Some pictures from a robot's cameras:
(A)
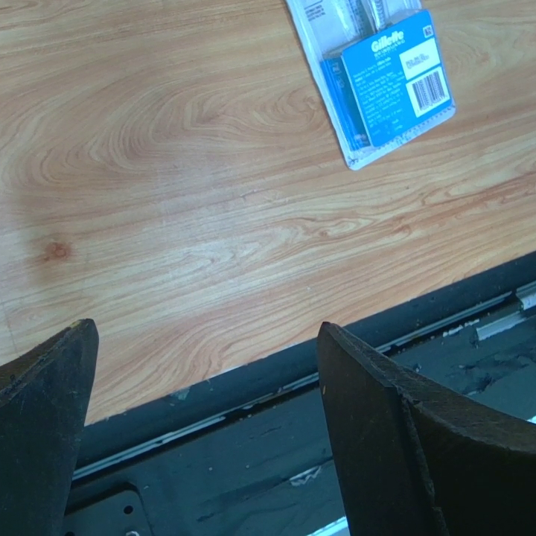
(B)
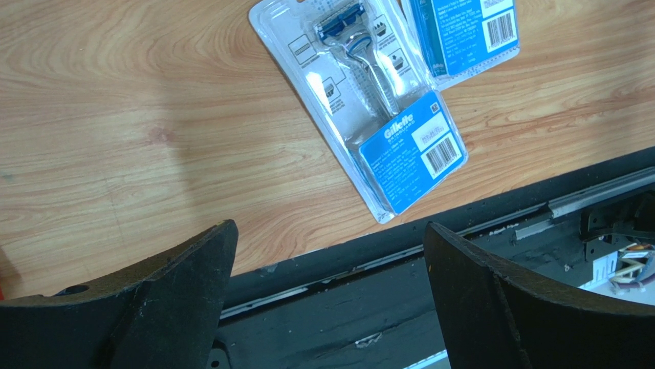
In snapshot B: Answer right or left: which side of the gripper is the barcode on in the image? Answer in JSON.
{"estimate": "right"}

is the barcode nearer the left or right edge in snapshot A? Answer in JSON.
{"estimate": "right"}

